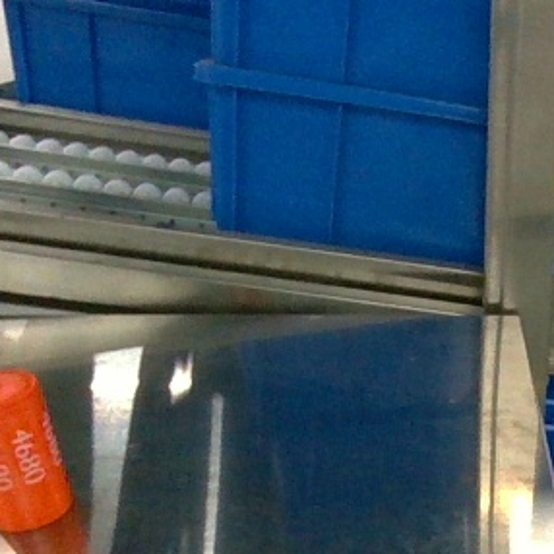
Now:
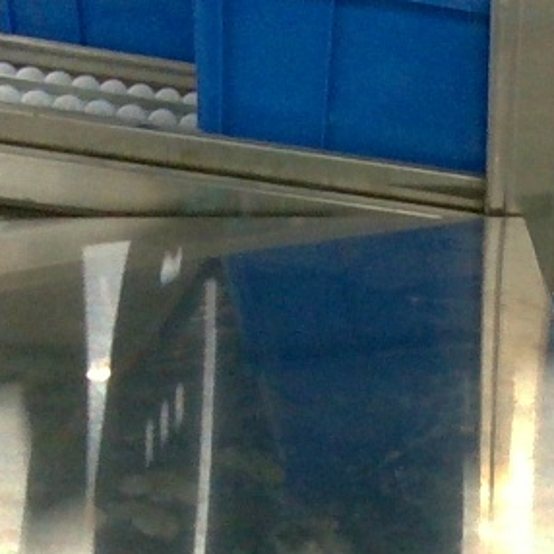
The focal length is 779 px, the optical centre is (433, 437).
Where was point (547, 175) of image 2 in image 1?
[541, 277]
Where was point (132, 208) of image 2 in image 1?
[152, 302]
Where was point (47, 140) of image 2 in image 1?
[72, 238]
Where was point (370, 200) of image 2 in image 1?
[375, 295]
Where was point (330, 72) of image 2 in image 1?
[337, 173]
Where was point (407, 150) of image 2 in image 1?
[410, 242]
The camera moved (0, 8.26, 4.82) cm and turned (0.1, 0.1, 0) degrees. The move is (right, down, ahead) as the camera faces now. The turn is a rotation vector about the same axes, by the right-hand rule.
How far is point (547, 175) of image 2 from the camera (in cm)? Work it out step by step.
In image 1: (541, 277)
Lens distortion: small
Without the rotation = (541, 277) rotated by (-0.1, -0.1, 0) degrees = (540, 278)
Disparity in y = 278 - 175 = 103 px
Pixels from centre = 278 - 437 = -159 px
Depth = (focal length × move down - pixels from centre × move ahead) / disparity = (779 × 8.26 - (-159) × 4.82) / 103 = (6434.54 - (-766.38)) / 103 = 7200.92 / 103 = 69.9 cm
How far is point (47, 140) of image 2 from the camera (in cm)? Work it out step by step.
In image 1: (72, 238)
Lens distortion: small
Without the rotation = (72, 238) rotated by (-0.1, -0.1, 0) degrees = (71, 239)
Disparity in y = 239 - 140 = 99 px
Pixels from centre = 239 - 437 = -198 px
Depth = (focal length × move down - pixels from centre × move ahead) / disparity = (779 × 8.26 - (-198) × 4.82) / 99 = (6434.54 - (-954.36)) / 99 = 7388.9 / 99 = 74.6 cm
